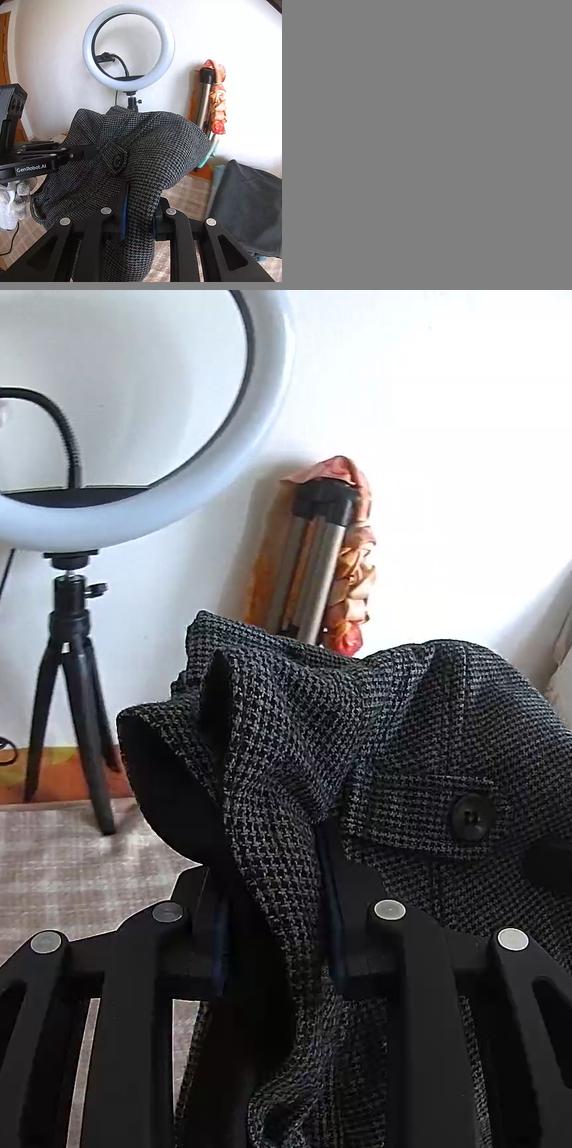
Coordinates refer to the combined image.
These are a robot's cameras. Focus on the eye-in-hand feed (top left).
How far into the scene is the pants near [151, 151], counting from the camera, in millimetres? 107 millimetres
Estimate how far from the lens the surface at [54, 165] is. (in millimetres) 114 millimetres
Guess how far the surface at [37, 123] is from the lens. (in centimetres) 107.8 centimetres
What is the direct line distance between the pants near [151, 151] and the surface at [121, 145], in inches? 2.2 inches
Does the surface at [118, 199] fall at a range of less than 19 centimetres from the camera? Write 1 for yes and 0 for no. 1
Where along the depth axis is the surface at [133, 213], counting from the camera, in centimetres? 8.4 centimetres
